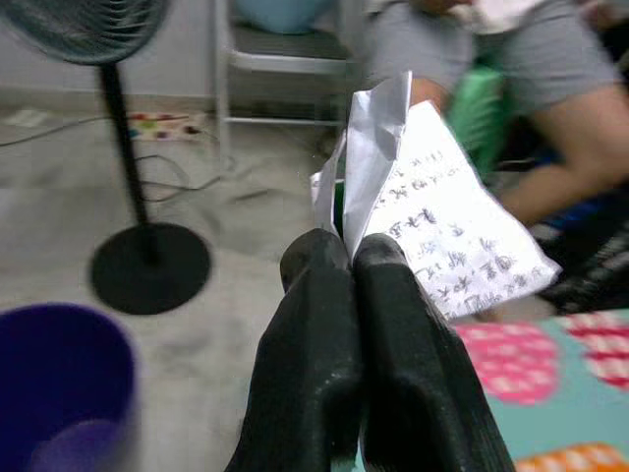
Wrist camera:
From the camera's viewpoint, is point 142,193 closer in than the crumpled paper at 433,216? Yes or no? No
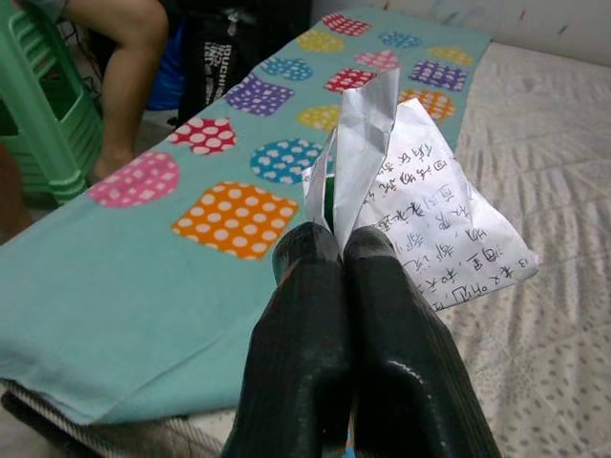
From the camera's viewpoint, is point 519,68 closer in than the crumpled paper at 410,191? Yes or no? No
